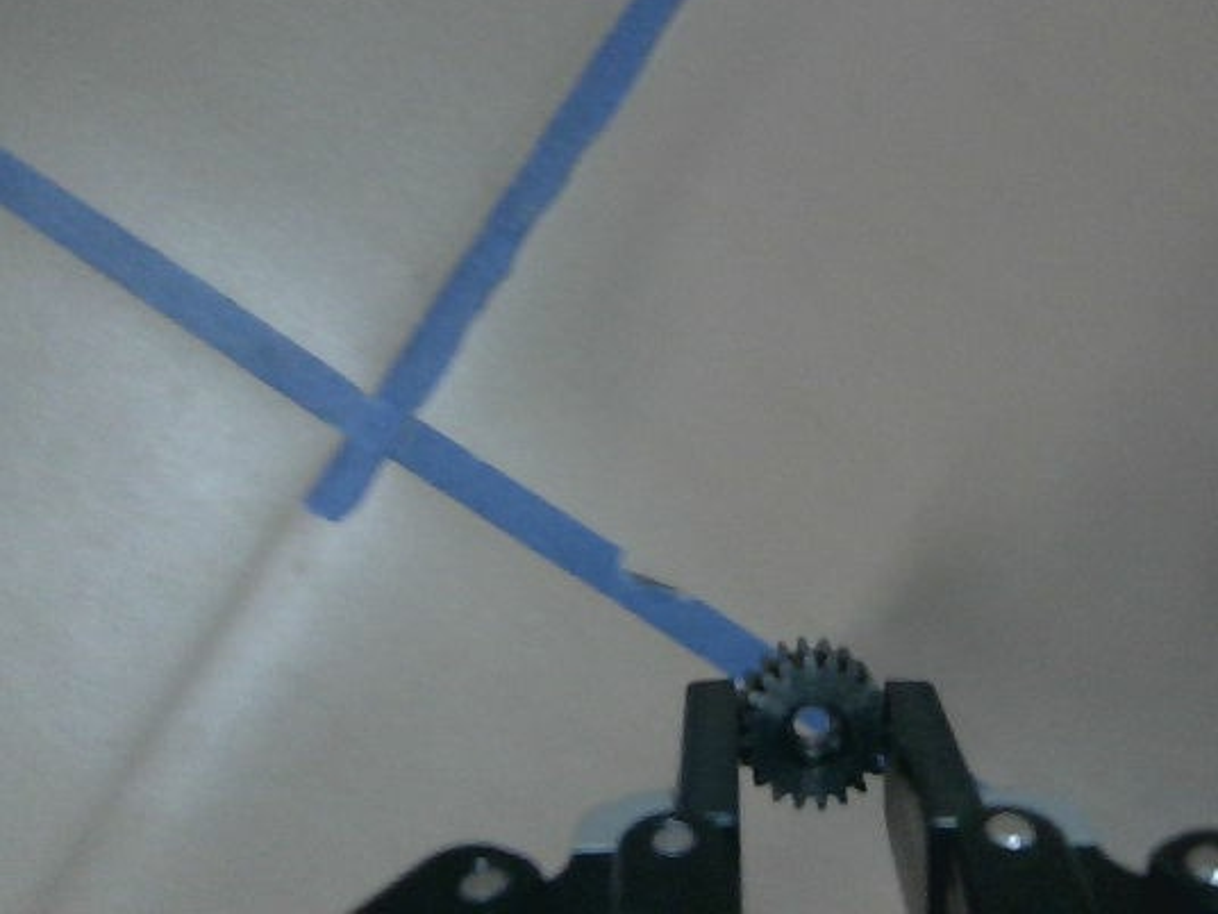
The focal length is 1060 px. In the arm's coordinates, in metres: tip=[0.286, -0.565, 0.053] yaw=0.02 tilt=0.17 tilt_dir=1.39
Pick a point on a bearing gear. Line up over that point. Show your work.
Bearing gear: pixel (810, 708)
Where the gripper would land: (809, 749)
Offset right in the image ≈ -0.002 m
Offset up in the image ≈ 0.010 m
Image right, in the arm's axes = (cos(yaw), sin(yaw)) = (cos(0.02), sin(0.02)) = (1.000, 0.020)
Image up, in the arm's axes = (-sin(yaw), cos(yaw)) = (-0.020, 1.000)
Move = offset right × image right + offset up × image up = -0.002 × (1.000, 0.020) + 0.010 × (-0.020, 1.000) = (-0.002, 0.010) m
Goal = tip + move = (0.286, -0.565) + (-0.002, 0.010) = (0.284, -0.555) m
Distance to move = √((-0.002)² + 0.010²) = 0.010 m
Already lined up (within 0.02 m)? 0.010 < 0.02, so yes
